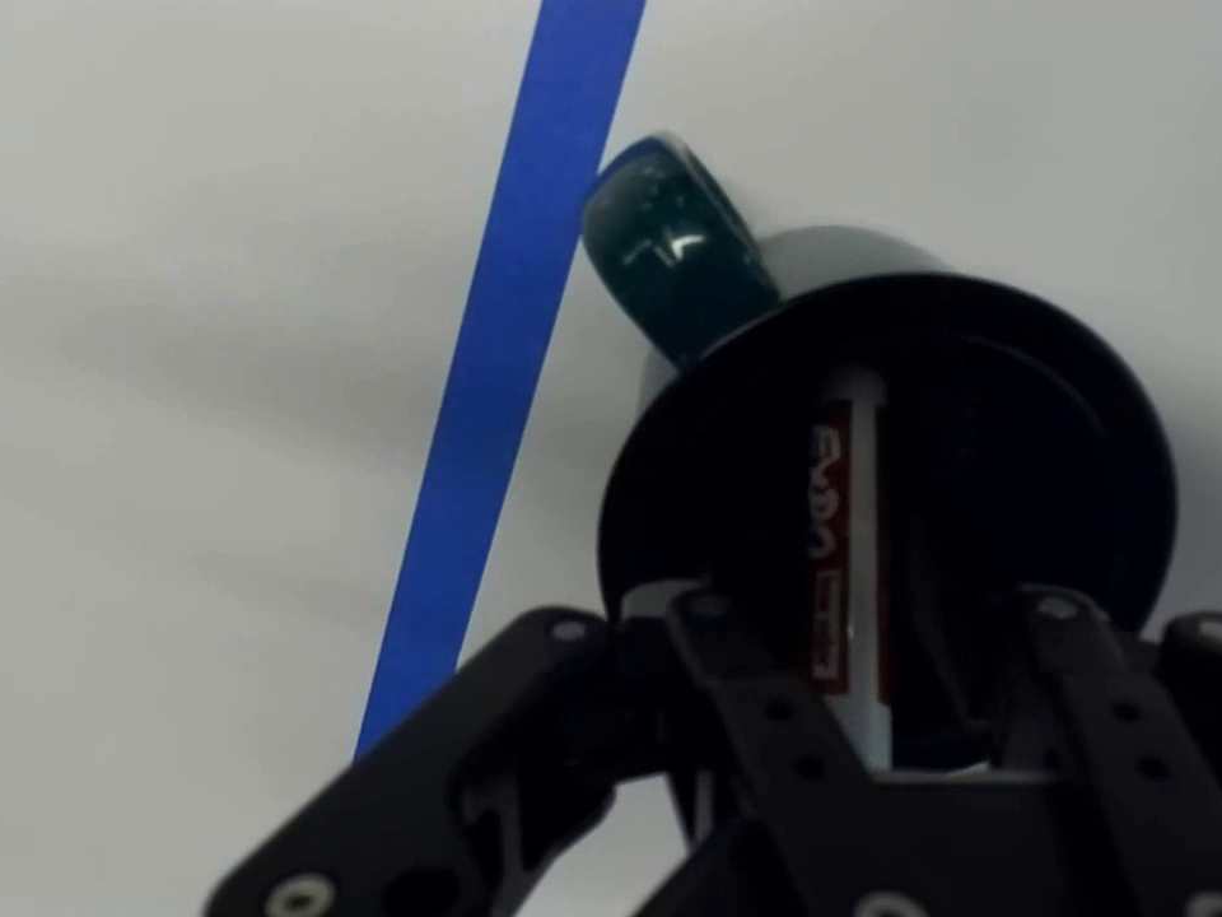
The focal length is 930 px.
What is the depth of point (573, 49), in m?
0.222
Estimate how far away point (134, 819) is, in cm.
31.3
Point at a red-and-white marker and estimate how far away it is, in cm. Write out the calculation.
Position in the image: (845, 507)
Edge pixels: (809, 569), (884, 568)
Span in the image = √((884 − 809)² + (569 − 568)²) = 75 px
True span ≈ 1.4 cm
Depth = focal length × true span ÷ span in the image = 930 × 1.4 ÷ 75 = 17.4 cm
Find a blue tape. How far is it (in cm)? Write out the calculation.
Position in the image: (472, 409)
Edge pixels: (452, 363), (534, 386)
Span in the image = √((534 − 452)² + (386 − 363)²) = 85 px
True span ≈ 2.3 cm
Depth = focal length × true span ÷ span in the image = 930 × 2.3 ÷ 85 = 25.2 cm
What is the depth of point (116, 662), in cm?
29.0
